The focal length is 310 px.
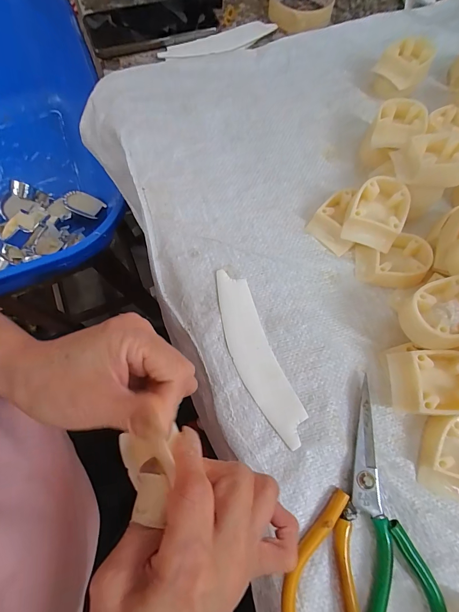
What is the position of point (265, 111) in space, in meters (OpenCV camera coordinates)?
(0.042, -0.224, 0.363)

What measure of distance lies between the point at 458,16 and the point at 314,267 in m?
0.441

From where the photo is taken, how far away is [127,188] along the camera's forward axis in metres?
0.373

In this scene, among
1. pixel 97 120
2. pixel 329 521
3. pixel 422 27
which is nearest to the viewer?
pixel 329 521

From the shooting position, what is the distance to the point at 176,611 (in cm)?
13.1

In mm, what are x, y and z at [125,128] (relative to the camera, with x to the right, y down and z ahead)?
(-112, -193, 341)

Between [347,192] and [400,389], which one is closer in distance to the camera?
[400,389]

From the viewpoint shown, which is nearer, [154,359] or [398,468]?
[154,359]

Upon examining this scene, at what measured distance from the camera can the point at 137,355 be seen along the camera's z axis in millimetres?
168

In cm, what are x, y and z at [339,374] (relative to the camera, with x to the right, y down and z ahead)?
(9.3, 5.8, 26.5)

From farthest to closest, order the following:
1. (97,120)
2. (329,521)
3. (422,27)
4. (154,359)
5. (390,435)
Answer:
(422,27), (97,120), (390,435), (329,521), (154,359)

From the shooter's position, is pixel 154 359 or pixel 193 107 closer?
pixel 154 359

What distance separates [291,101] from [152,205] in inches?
8.30

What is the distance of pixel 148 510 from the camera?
16.6 cm

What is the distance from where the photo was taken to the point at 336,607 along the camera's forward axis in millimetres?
211

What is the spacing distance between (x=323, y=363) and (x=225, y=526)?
150mm

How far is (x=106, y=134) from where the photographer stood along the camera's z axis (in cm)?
34.0

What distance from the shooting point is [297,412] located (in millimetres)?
252

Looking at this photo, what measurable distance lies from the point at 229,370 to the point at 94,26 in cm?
68.1

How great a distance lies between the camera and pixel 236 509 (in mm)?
163

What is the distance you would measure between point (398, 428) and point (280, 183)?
25.5 centimetres

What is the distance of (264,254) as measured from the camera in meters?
0.301

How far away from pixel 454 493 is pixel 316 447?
104mm
